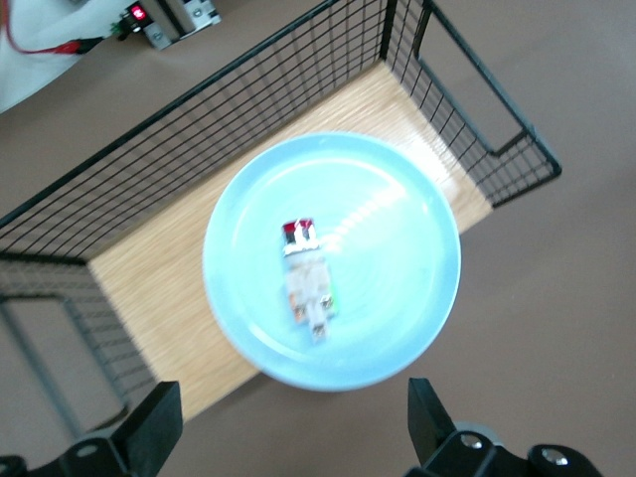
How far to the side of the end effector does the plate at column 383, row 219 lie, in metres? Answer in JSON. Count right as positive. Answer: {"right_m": 0.057}
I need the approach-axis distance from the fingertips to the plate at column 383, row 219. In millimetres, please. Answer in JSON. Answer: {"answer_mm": 136}
